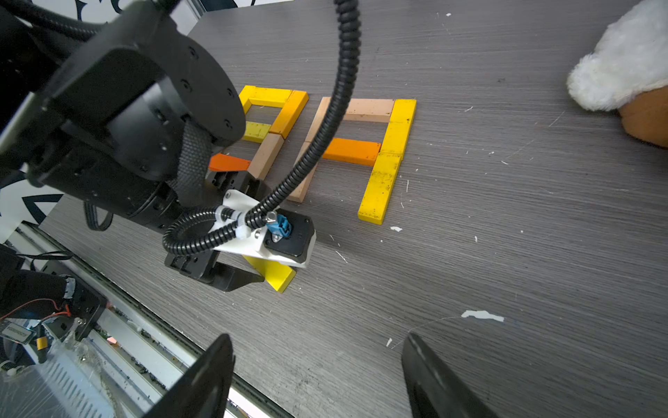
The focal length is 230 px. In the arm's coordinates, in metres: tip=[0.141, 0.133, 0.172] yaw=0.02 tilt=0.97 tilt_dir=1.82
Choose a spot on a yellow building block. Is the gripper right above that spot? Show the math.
Yellow building block: at (277, 273)
Spot straight below the gripper: (376, 341)
Offset right in the image ≈ -0.109 m
Offset up in the image ≈ 0.066 m
Image right, in the arm's axes = (cos(yaw), sin(yaw)) = (cos(0.02), sin(0.02)) = (1.000, 0.020)
Image up, in the arm's axes = (-sin(yaw), cos(yaw)) = (-0.020, 1.000)
Move = offset right × image right + offset up × image up = -0.109 × (1.000, 0.020) + 0.066 × (-0.020, 1.000) = (-0.110, 0.064) m
New position = tip + move = (0.141, 0.133) + (-0.110, 0.064) = (0.031, 0.197) m
Length of the move = √((-0.110)² + 0.064²) = 0.127 m
Lined up (within 0.02 m)? 0.127 ≥ 0.02, so no
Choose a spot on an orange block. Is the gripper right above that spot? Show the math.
Orange block: at (346, 150)
Spot straight below the gripper: (376, 341)
Offset right in the image ≈ -0.019 m
Offset up in the image ≈ 0.218 m
Image right, in the arm's axes = (cos(yaw), sin(yaw)) = (cos(0.02), sin(0.02)) = (1.000, 0.020)
Image up, in the arm's axes = (-sin(yaw), cos(yaw)) = (-0.020, 1.000)
Move = offset right × image right + offset up × image up = -0.019 × (1.000, 0.020) + 0.218 × (-0.020, 1.000) = (-0.023, 0.218) m
New position = tip + move = (0.141, 0.133) + (-0.023, 0.218) = (0.118, 0.351) m
Length of the move = √((-0.023)² + 0.218²) = 0.219 m
Lined up (within 0.02 m)? 0.219 ≥ 0.02, so no
